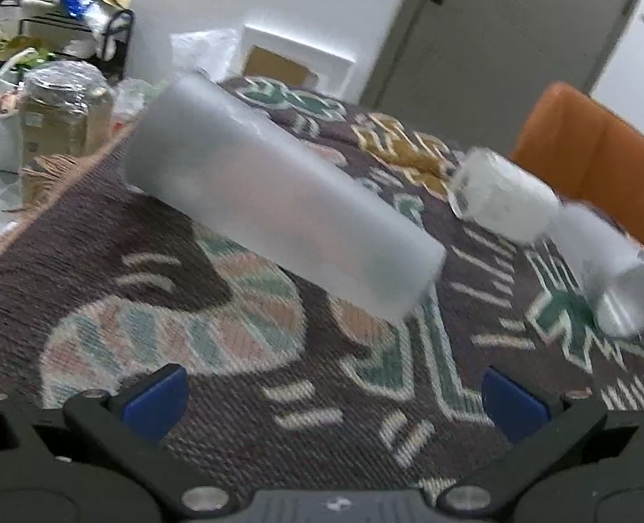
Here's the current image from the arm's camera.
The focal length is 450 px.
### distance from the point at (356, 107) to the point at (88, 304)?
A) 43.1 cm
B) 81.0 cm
A)

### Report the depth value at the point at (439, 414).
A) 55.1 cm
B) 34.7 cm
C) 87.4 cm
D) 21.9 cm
D)

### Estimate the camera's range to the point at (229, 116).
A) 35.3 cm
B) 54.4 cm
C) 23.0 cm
C)

